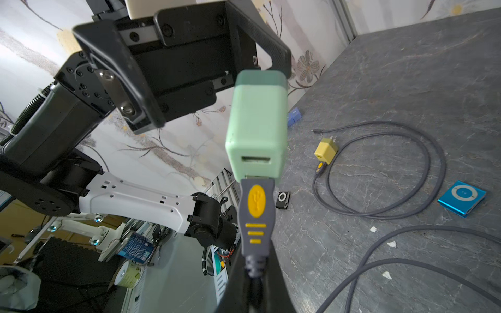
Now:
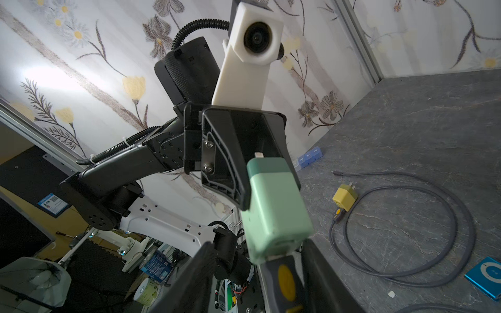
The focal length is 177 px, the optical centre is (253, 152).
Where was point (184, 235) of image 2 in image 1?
[160, 207]
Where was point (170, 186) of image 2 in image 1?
[141, 163]
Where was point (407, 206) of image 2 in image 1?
[385, 150]
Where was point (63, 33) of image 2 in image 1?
out of view
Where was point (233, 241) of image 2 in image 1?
[216, 207]
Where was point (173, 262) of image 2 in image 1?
[154, 242]
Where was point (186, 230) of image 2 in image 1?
[162, 202]
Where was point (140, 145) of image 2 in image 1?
moved
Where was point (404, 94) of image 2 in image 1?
[378, 48]
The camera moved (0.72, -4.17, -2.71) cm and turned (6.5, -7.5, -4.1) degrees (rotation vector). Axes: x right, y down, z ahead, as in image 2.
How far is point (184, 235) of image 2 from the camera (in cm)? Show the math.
Same point in image 1: (160, 207)
Lens distortion: small, but non-square pixels can throw off triangulation
Estimated depth: about 39.5 cm
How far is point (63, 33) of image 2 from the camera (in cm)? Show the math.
Same point in image 1: out of view, so can't triangulate
Estimated depth: about 52.4 cm
